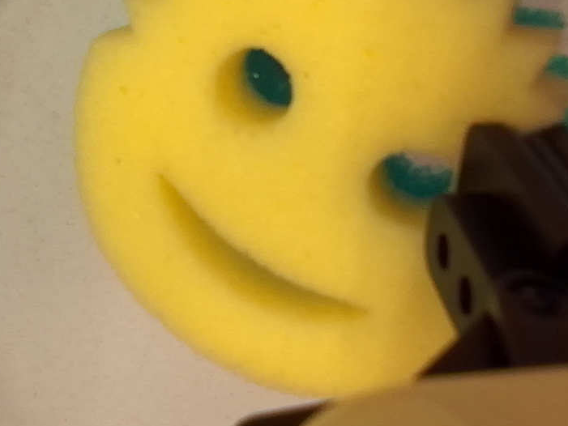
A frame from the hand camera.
What's the z-distance of pixel (500, 394) from the camera?
[A] 80 mm
[B] 212 mm
[C] 130 mm
-> [A] 80 mm
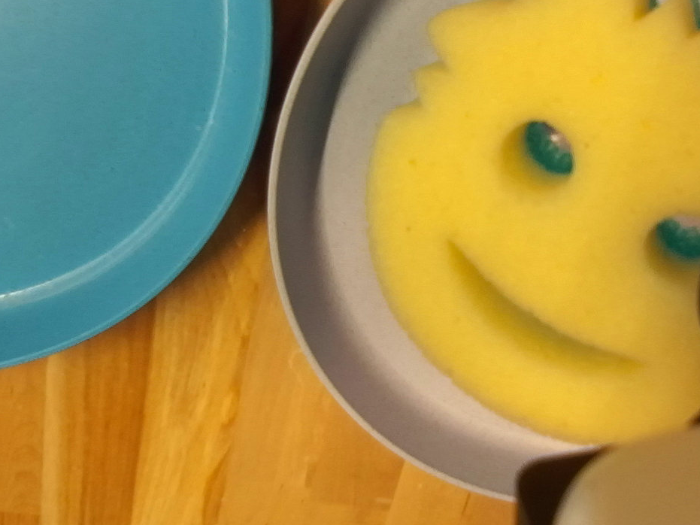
What's the z-distance of pixel (375, 50) from the camera?
[A] 248 mm
[B] 84 mm
[C] 145 mm
-> [A] 248 mm
